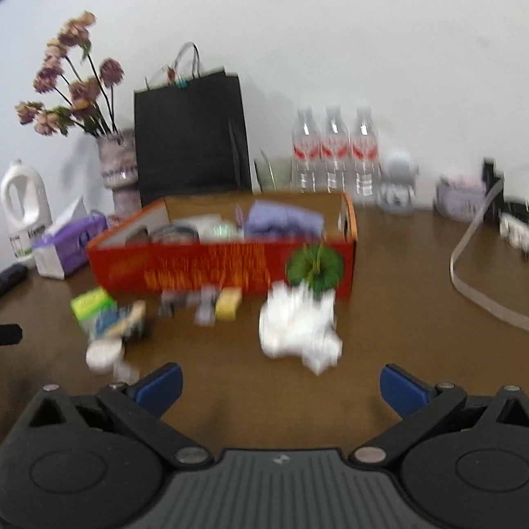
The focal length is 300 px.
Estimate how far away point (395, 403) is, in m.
0.118
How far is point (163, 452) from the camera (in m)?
0.056
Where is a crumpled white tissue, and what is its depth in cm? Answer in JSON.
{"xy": [300, 327], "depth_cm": 24.4}
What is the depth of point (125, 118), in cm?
67.9
